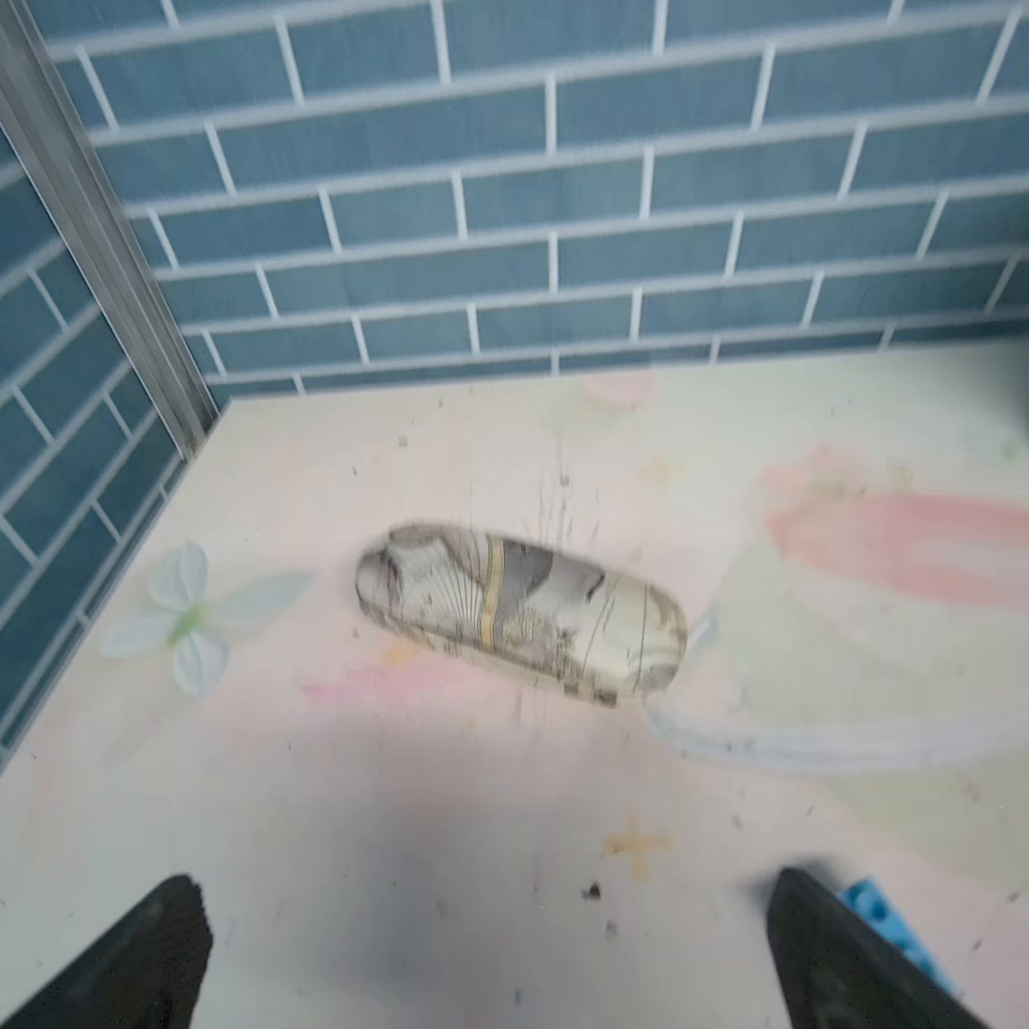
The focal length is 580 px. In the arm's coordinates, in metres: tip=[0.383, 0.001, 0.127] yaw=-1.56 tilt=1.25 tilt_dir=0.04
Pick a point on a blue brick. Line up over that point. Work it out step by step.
Blue brick: at (493, 123)
Going straight down, the gripper lands at: (522, 1013)
Gap right in the picture ≈ 0.010 m (measured in the arm's xy plane; from this camera angle, the point appears left of the landing spot)
Gap up in the picture ≈ 0.411 m
Picture right, in the arm's axes = (cos(yaw), sin(yaw)) = (cos(-1.56), sin(-1.56)) = (0.011, -1.000)
Picture up, in the arm's axes = (-sin(yaw), cos(yaw)) = (1.000, 0.011)
Move = gap right × picture right + gap up × picture up = 0.010 × (0.011, -1.000) + 0.411 × (1.000, 0.011) = (0.411, -0.005) m
Goal = tip + move = (0.383, 0.001) + (0.411, -0.005) = (0.794, -0.004) m
Distance to move = √(0.411² + (-0.005)²) = 0.411 m
Lined up already (within 0.02 m)? 0.411 ≥ 0.02, so no
